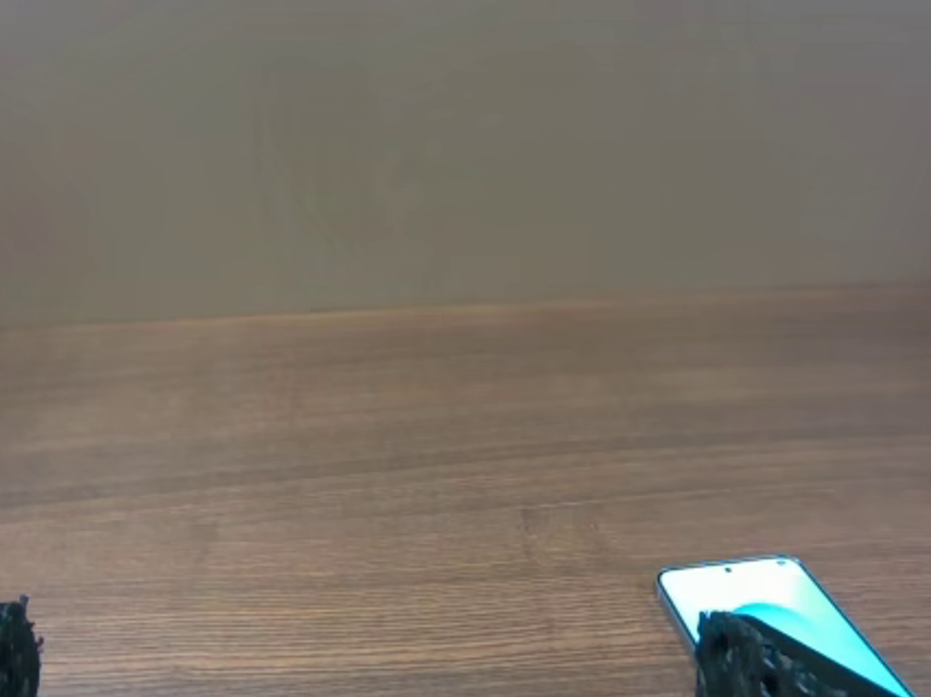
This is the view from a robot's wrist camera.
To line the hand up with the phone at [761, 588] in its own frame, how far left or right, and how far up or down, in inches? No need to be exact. Shift 7 in to the right and 6 in down.
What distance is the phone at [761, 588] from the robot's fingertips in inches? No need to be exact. Estimated at 11 in.
